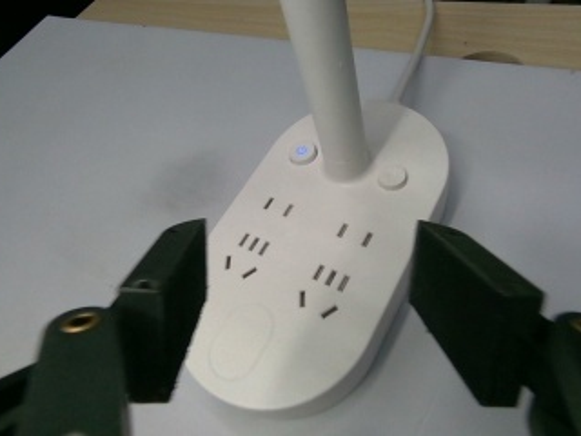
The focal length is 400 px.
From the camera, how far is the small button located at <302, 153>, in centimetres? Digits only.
21.9
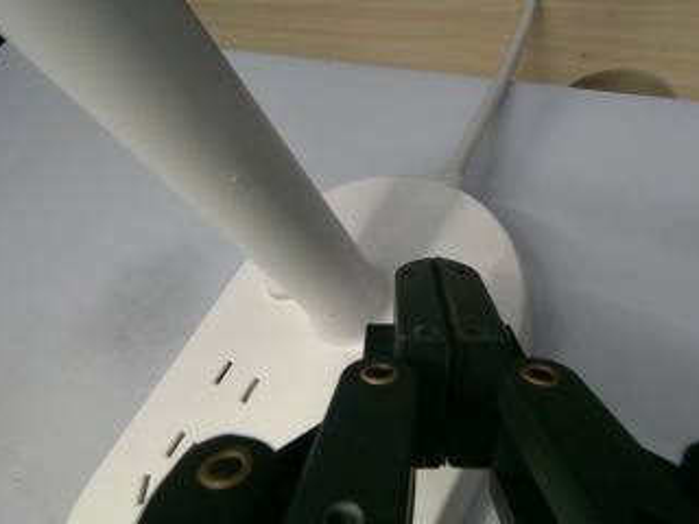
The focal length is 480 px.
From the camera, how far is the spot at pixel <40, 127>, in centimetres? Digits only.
36.4
